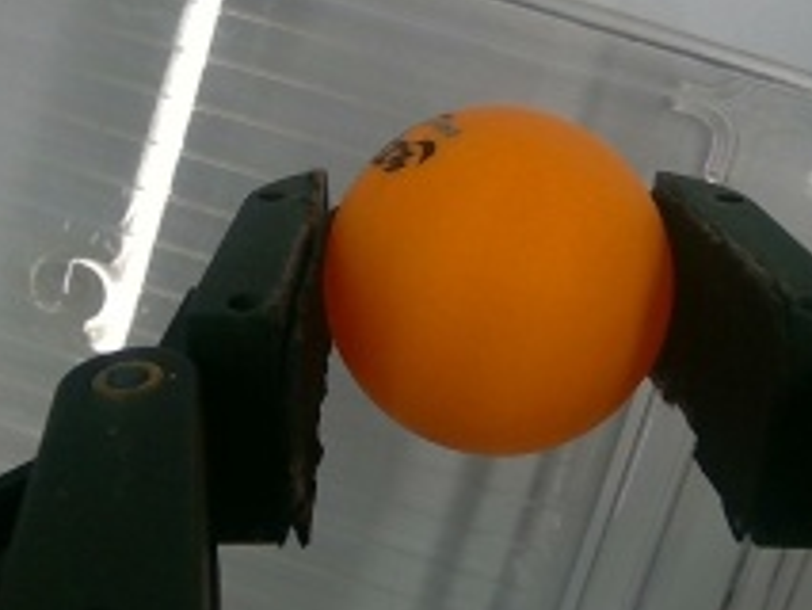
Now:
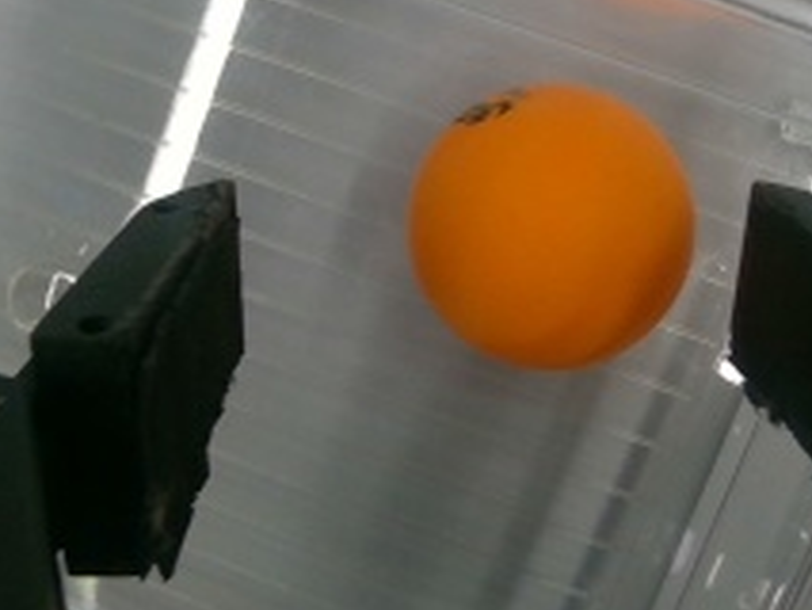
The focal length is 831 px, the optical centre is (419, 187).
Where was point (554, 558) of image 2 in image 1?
[506, 472]
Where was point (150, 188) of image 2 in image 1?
[142, 182]
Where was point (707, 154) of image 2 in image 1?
[612, 127]
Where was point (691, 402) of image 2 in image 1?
hidden
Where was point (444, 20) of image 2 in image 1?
[386, 27]
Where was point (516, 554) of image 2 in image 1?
[474, 471]
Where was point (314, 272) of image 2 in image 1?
hidden
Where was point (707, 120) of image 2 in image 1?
[610, 99]
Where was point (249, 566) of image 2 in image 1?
hidden
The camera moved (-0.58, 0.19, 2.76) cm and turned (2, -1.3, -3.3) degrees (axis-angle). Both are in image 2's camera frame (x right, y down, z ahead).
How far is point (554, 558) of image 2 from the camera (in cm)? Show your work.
Same point in image 1: (506, 472)
Lens distortion: small
Without the rotation = (506, 472) rotated by (-2, 1.3, 3.3) degrees = (509, 511)
Parallax in y = 511 - 558 = -47 px
Pixels from centre = 511 - 187 = 324 px
Depth = (focal length × move down - pixels from centre × move ahead) / parallax = (831 × 0.19 - 324 × 2.76) / (-47) = (157.89 - 894.24) / (-47) = -736.35 / (-47) = 15.7 cm
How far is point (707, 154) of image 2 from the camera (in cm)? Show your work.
Same point in image 1: (612, 127)
Lens distortion: small
Without the rotation = (612, 127) rotated by (-2, 1.3, 3.3) degrees = (634, 168)
Parallax in x = 634 - 707 = -73 px
Pixels from centre = 634 - 419 = 215 px
Depth = (focal length × move right - pixels from centre × move ahead) / parallax = (831 × (-0.58) - 215 × 2.76) / (-73) = (-481.98 - 593.4) / (-73) = -1075.38 / (-73) = 14.7 cm
